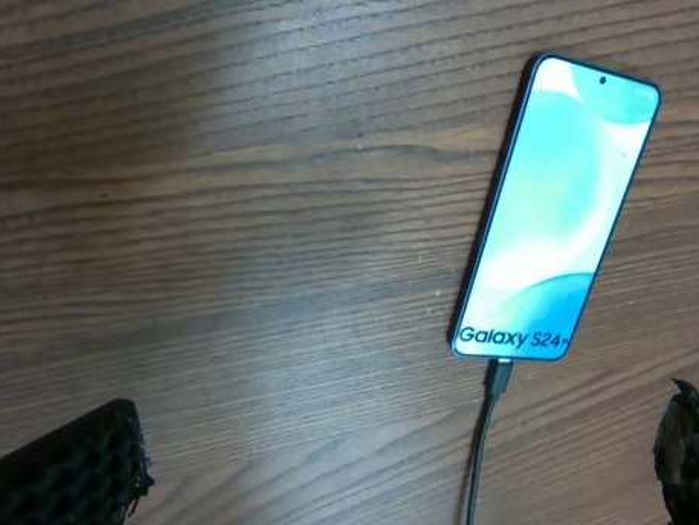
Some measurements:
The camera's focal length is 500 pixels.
> Is the phone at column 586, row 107 leftward or rightward of the gripper?
(A) right
(B) left
A
> Is the gripper going to be short of the phone even after moving 22cm in the direction it points?
(A) Yes
(B) No
B
